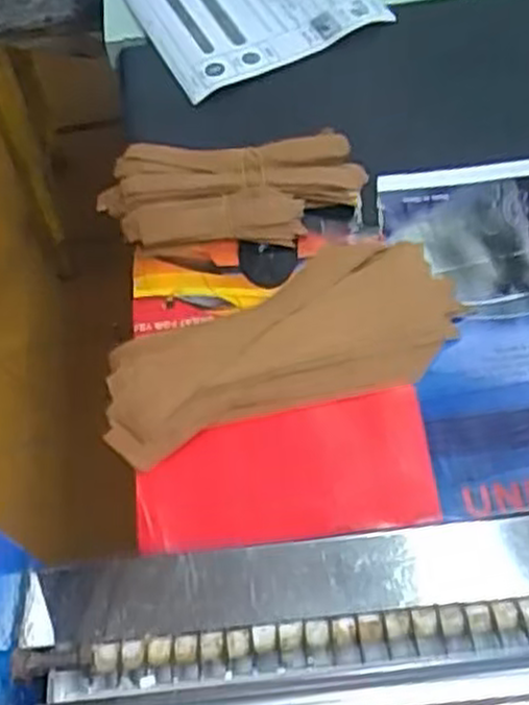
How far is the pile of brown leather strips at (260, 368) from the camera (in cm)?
59.0
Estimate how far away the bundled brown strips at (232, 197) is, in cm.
65.7
